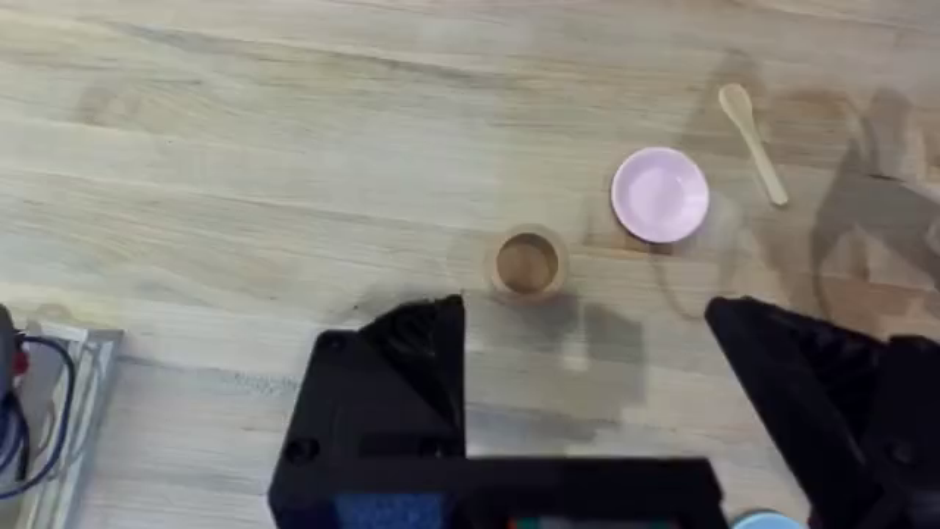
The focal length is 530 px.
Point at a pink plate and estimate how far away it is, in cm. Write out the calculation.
Position in the image: (661, 185)
Edge pixels: (611, 194), (708, 194)
Size in pixels = 708 - 611 = 97 px
True size ≈ 7.9 cm
Depth = focal length * true size / size in pixels = 530 * 7.9 / 97 = 43.2 cm
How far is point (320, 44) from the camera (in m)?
0.46
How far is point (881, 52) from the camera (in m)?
0.46
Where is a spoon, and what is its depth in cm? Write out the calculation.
Position in the image: (732, 96)
Edge pixels: (727, 86), (786, 203)
Size in pixels = sqrt((786 - 727)^2 + (203 - 86)^2) = 131 px
True size ≈ 11.0 cm
Depth = focal length * true size / size in pixels = 530 * 11.0 / 131 = 44.5 cm
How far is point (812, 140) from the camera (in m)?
0.45
